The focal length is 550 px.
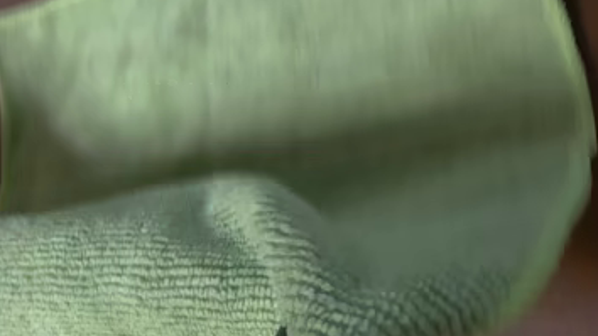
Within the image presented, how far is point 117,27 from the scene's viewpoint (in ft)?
0.95

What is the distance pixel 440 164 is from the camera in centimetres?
18.1

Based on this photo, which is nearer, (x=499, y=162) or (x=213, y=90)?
(x=499, y=162)

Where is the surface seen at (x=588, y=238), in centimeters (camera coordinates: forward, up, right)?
(15.7, -2.1, 8.5)

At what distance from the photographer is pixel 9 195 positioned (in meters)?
0.32

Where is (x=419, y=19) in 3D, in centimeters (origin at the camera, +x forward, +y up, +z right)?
(19.7, 5.4, 4.4)

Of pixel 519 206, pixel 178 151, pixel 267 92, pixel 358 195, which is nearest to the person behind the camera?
pixel 519 206

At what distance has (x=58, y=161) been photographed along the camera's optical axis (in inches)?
11.90

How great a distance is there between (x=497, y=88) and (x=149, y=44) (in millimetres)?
172

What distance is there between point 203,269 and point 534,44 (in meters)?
0.13

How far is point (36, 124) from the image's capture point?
1.049ft

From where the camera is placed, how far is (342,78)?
0.21m

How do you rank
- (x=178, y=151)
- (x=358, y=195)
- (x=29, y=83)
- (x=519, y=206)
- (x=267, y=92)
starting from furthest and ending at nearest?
1. (x=29, y=83)
2. (x=178, y=151)
3. (x=267, y=92)
4. (x=358, y=195)
5. (x=519, y=206)

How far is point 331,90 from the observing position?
8.35 inches

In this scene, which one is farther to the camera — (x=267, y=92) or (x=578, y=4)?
(x=267, y=92)

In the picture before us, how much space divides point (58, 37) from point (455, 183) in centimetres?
24.9

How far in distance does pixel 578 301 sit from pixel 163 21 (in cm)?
21.8

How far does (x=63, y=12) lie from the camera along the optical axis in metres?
0.32

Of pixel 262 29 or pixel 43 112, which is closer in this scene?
pixel 262 29

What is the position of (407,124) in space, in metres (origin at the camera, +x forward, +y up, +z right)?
(0.192, 0.015, 0.039)

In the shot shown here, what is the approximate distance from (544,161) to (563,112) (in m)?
0.02

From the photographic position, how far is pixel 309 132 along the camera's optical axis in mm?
215

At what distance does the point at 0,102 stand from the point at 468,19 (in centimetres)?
28.9
